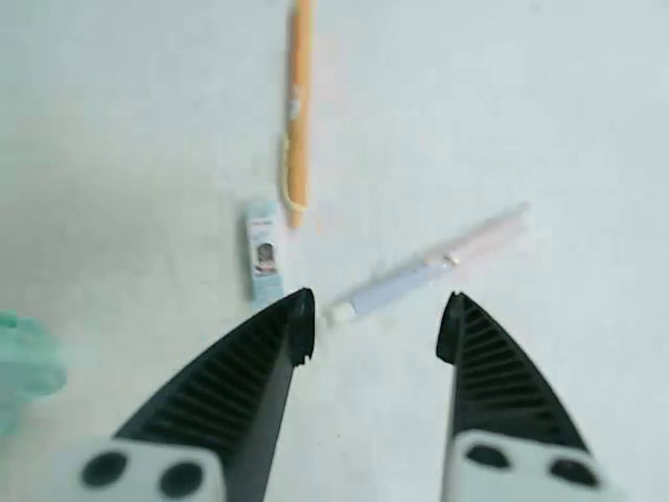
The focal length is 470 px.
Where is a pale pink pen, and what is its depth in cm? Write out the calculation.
Pixel: (496, 230)
Edge pixels: (327, 319), (522, 217)
Size in the image = √((522 − 327)² + (319 − 217)²) = 220 px
True size ≈ 14.4 cm
Distance from the camera = focal length × true size ÷ size in the image = 470 × 14.4 ÷ 220 = 30.8 cm
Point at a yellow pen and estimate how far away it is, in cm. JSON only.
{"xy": [300, 51], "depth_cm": 29.0}
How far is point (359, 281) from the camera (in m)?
0.30
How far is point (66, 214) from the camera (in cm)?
27.1
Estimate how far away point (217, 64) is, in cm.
28.4
